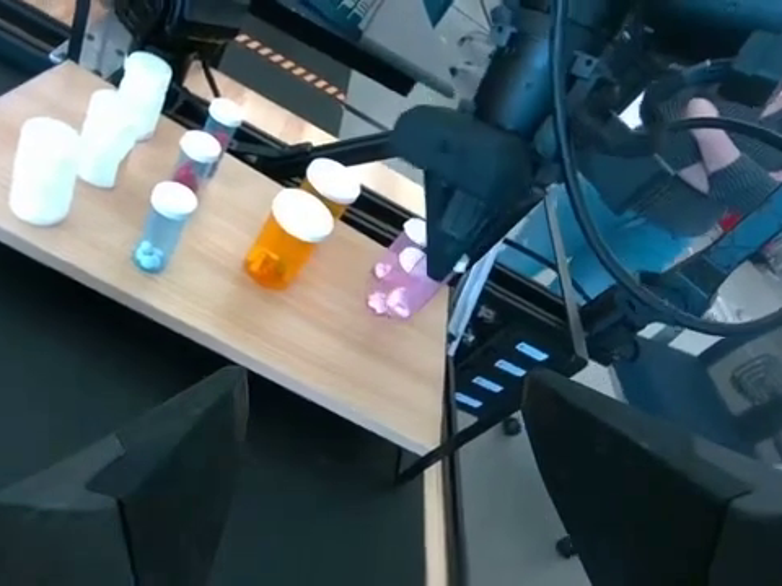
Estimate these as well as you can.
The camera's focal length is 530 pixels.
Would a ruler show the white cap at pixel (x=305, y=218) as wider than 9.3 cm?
No.
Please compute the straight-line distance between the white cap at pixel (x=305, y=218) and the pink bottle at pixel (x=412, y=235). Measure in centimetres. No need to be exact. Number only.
11
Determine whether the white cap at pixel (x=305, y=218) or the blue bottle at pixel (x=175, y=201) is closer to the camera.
blue bottle
